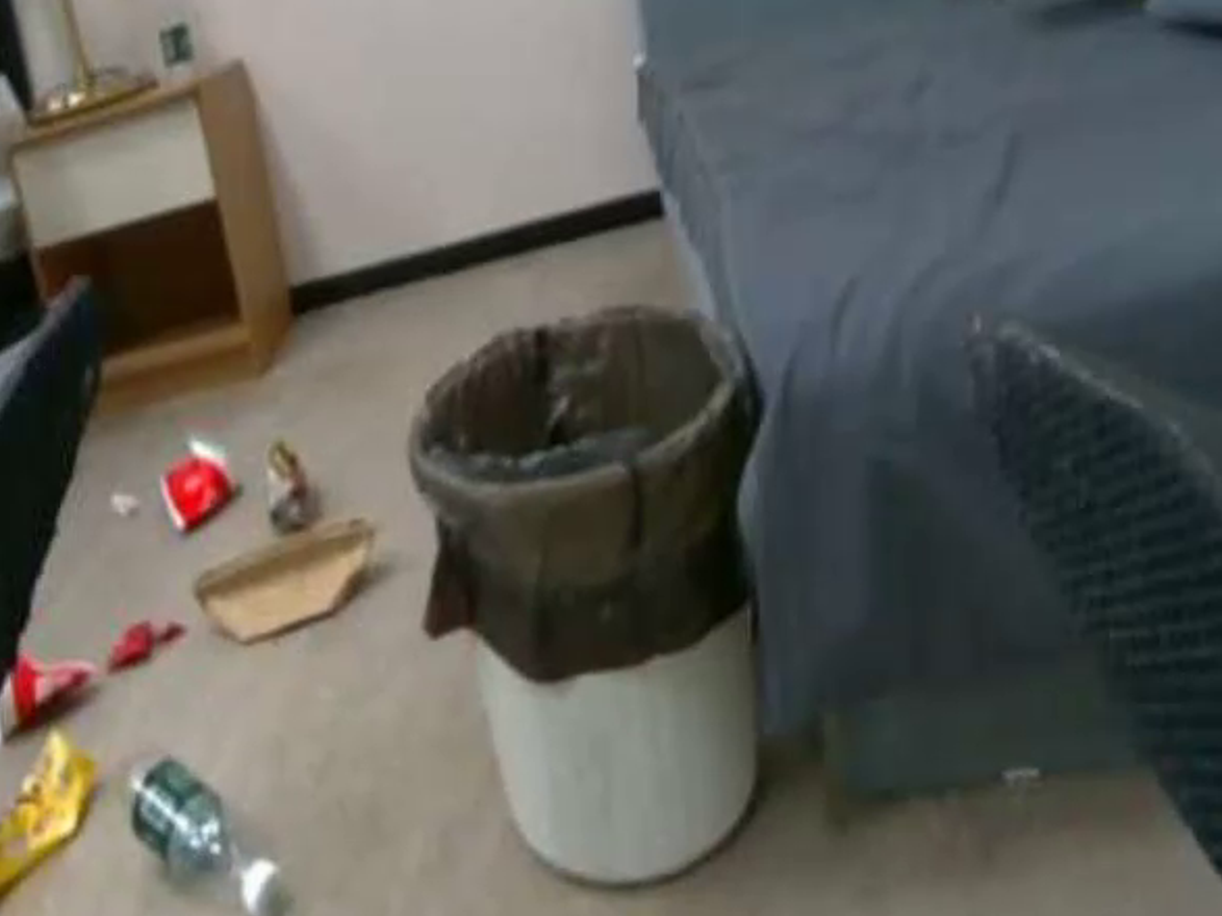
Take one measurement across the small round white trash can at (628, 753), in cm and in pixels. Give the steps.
Physical size: about 18.7 cm
Edges: (500, 769), (756, 739)
Apparent size = sqrt((756 - 500)^2 + (769 - 739)^2) = 258 px
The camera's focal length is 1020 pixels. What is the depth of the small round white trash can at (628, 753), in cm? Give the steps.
Distance = focal length * physical size / apparent size = 1020 * 18.7 / 258 = 73.9 cm
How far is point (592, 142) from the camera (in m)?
2.08
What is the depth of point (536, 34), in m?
2.02
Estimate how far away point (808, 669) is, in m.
0.63
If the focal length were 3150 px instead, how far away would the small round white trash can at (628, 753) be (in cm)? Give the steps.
Distance = focal length * physical size / apparent size = 3150 * 18.7 / 258 = 228.3 cm
